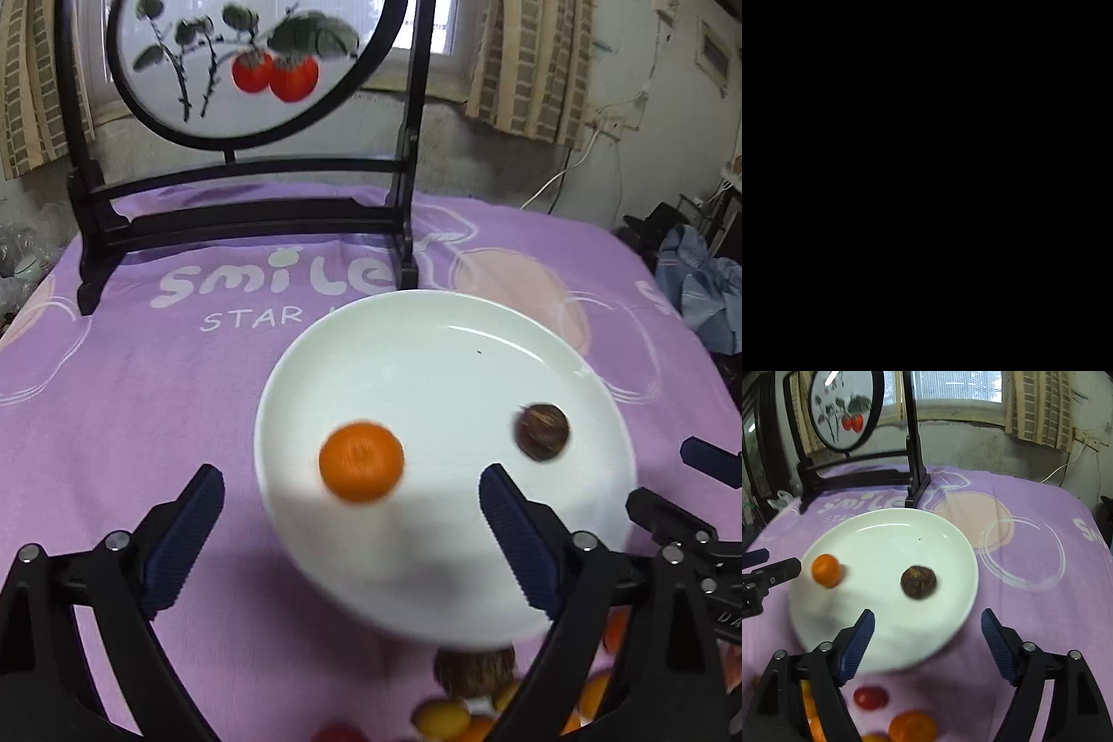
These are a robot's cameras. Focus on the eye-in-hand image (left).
Could you estimate how far the point at (136, 155) is from the camera?
Answer:
674 mm
How far does the glossy white plate seen at (429, 365) lie from the point of view of this shot?
Answer:
264 mm
Range to the point at (233, 249)?
Answer:
340 mm
what depth is the point at (179, 171) at
Answer:
260 mm
Depth estimate for the point at (274, 672), please.
Answer:
125 mm
Not the pixel distance, the real one: how far is the point at (274, 672) from the glossy white plate seen at (429, 365)?
Answer:
230 mm
